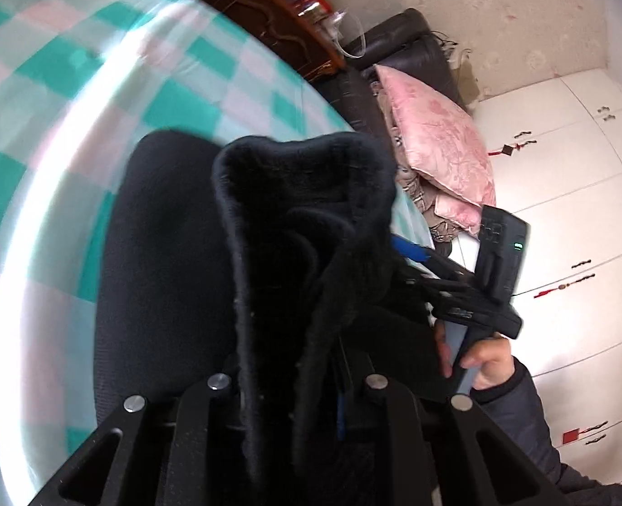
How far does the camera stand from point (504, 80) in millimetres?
1201

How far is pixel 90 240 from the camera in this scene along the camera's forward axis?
0.101 metres

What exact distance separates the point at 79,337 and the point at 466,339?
0.289 m

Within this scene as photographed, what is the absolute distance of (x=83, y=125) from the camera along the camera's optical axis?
0.107 meters

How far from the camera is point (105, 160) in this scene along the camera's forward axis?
115 mm

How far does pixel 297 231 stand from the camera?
0.125 metres

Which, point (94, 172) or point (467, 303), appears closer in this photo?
point (94, 172)

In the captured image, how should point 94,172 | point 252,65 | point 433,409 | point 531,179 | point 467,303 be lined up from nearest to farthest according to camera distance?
point 433,409 < point 94,172 < point 467,303 < point 252,65 < point 531,179

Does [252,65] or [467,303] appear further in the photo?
[252,65]

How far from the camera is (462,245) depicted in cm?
131.6

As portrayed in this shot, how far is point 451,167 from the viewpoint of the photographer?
80.7cm

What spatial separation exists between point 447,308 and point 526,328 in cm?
125.1

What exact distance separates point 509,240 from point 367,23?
135.1 cm

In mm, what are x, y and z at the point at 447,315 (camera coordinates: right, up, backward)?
(110, -49, -203)

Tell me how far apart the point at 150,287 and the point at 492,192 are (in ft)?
3.795

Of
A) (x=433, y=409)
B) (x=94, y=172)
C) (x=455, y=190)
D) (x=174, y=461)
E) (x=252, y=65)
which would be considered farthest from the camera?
(x=455, y=190)

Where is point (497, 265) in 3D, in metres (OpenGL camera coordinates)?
(0.169, -0.010, -0.213)

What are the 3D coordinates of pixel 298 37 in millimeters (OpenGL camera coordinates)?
(-32, 721, -735)

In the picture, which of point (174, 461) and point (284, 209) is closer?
point (174, 461)

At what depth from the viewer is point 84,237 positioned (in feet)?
0.324

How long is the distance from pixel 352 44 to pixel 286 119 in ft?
3.345

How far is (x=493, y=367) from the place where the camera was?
0.228 m

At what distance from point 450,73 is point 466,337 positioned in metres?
1.283
